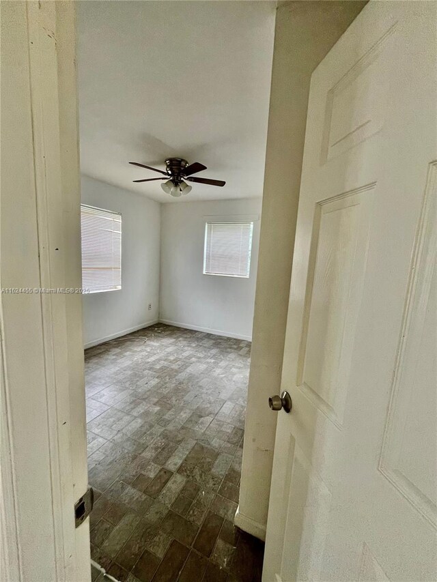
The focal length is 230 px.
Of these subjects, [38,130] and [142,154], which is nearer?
[38,130]

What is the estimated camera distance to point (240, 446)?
72.7 inches

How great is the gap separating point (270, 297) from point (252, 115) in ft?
4.83

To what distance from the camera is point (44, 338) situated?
40 cm

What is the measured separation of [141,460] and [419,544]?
5.91 ft

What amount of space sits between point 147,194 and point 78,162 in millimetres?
4004

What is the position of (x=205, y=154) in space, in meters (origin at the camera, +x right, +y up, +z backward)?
(-0.13, 1.42, -2.36)

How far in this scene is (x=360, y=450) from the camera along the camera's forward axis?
488 millimetres

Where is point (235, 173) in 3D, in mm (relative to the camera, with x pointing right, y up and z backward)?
(210, 1477, -2863)

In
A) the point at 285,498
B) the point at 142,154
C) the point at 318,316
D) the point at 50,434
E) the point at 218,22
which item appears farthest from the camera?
the point at 142,154

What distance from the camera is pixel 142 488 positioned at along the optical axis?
58.5 inches

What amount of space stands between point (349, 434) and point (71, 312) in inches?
26.2

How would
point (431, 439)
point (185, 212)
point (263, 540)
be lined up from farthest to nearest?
point (185, 212), point (263, 540), point (431, 439)

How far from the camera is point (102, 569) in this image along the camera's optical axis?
3.53 ft

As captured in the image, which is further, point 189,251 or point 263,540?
point 189,251

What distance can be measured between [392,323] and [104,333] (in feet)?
13.5

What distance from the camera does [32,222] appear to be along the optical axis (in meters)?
0.38

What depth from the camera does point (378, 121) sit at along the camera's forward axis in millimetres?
484

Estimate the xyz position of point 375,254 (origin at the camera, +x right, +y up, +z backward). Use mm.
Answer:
(327, 75, -474)

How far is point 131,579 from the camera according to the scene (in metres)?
1.06

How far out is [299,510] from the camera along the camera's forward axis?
28.9 inches

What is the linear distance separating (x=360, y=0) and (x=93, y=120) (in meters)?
1.84

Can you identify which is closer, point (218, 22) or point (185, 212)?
point (218, 22)
